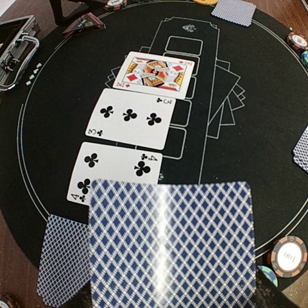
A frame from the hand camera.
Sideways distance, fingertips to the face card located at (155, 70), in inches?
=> Left: 1.2 inches
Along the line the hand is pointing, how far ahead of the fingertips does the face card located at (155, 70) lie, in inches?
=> 7.8 inches
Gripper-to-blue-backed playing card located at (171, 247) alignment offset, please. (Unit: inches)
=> Left: 0.1 inches, up: 1.3 inches
